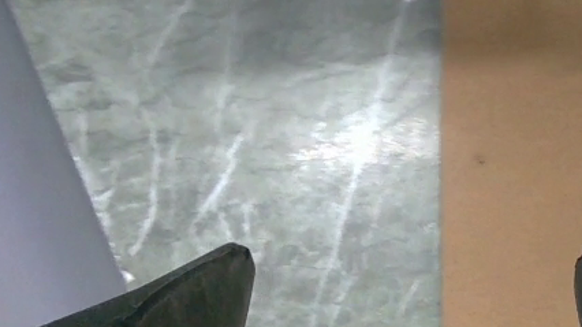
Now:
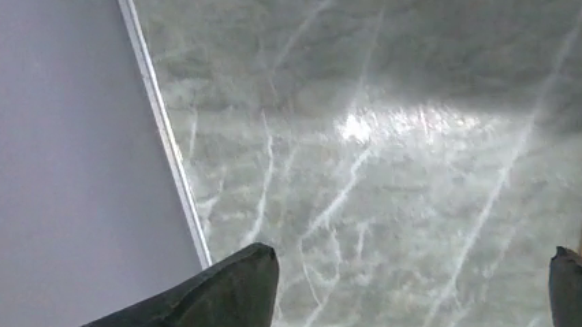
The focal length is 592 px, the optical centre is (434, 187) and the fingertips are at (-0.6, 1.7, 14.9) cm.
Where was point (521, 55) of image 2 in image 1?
[359, 41]
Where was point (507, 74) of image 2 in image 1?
[350, 58]
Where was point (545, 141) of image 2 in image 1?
[393, 115]
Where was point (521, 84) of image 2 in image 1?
[364, 66]
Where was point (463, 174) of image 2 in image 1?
[327, 151]
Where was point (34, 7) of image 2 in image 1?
out of view
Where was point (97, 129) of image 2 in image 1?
out of view
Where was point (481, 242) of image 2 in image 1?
[354, 213]
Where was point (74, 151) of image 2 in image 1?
out of view
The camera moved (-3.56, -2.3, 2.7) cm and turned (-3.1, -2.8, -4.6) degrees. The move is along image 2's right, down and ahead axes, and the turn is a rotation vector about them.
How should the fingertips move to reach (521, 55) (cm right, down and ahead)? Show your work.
Same point in image 1: (359, 41)
Lens distortion: small
Without the rotation = (359, 41) rotated by (3.1, 2.8, 4.6) degrees = (401, 3)
Disparity in x = 401 - 521 = -120 px
Pixels from centre = 401 - 434 = -33 px
Depth = (focal length * move right - pixels from centre * move ahead) / disparity = (592 * (-3.56) - (-33) * 2.7) / (-120) = (-2107.52 - (-89.1)) / (-120) = -2018.42 / (-120) = 16.8 cm
Right of the camera = (x - centre x) * depth / focal length = (521 - 434) * 16.8 / 592 = 2.5 cm
Down from the camera = (y - centre y) * depth / focal length = (55 - 187) * 16.8 / 592 = -3.7 cm
Offset = (right, down, depth) - fingertips = (2.5, -3.7, 16.8) - (-0.6, 1.7, 14.9) = (3.1, -5.4, 1.9) cm
Would closing now pinch that exact spot? no
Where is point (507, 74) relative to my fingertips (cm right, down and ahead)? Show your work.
Same point in image 1: (350, 58)
Lens distortion: small
Without the rotation = (350, 58) rotated by (3.1, 2.8, 4.6) degrees = (390, 20)
Disparity in x = 390 - 507 = -117 px
Pixels from centre = 390 - 434 = -44 px
Depth = (focal length * move right - pixels from centre * move ahead) / disparity = (592 * (-3.56) - (-44) * 2.7) / (-117) = (-2107.52 - (-118.8)) / (-117) = -1988.72 / (-117) = 17.0 cm
Right of the camera = (x - centre x) * depth / focal length = (507 - 434) * 17.0 / 592 = 2.1 cm
Down from the camera = (y - centre y) * depth / focal length = (74 - 187) * 17.0 / 592 = -3.2 cm
Offset = (right, down, depth) - fingertips = (2.1, -3.2, 17.0) - (-0.6, 1.7, 14.9) = (2.7, -4.9, 2.1) cm
Would closing now pinch that exact spot? no
